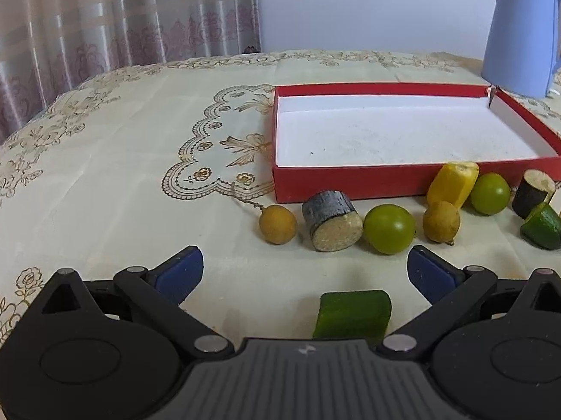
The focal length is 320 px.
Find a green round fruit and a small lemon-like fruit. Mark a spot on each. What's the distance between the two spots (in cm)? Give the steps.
Green round fruit: pixel (388, 224), depth ~ 20.0 cm
Small lemon-like fruit: pixel (276, 222), depth ~ 21.1 cm
Offset across the image ~ 7.3 cm
Depth offset = 21.1 - 20.0 = 1.1 cm
Distance = sqrt(offset across the image**2 + depth offset**2) = sqrt(7.3**2 + 1.1**2) = 7.4 cm
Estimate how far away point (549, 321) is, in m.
0.055
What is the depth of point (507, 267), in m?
0.190
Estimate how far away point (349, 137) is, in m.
0.344
